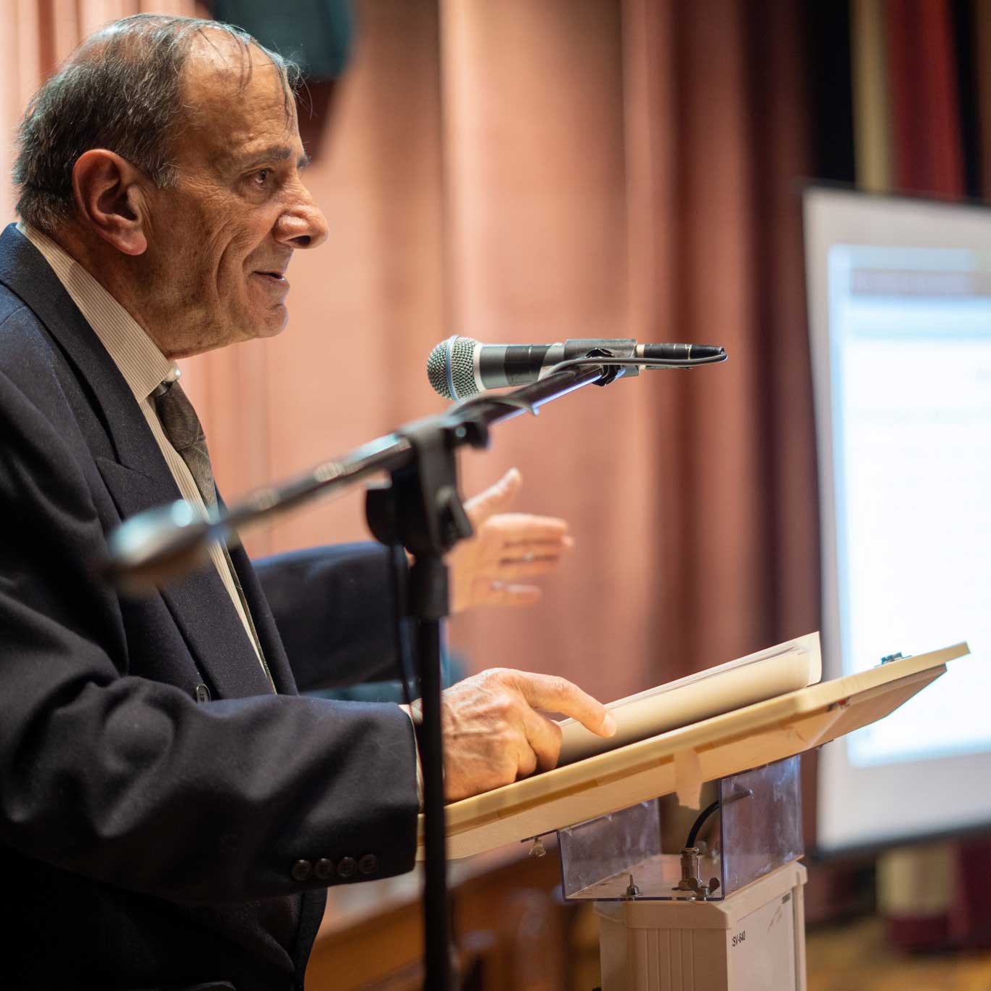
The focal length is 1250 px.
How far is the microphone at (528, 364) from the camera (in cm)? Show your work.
Edges: (433, 389), (721, 347)
Physical span parallel to the image plane ≈ 30.1 cm
Span in pixels = √((721 − 433)² + (389 − 347)²) = 291 px
Distance from the camera = focal length × physical span / span in pixels = 1250 × 30.1 / 291 = 129.3 cm
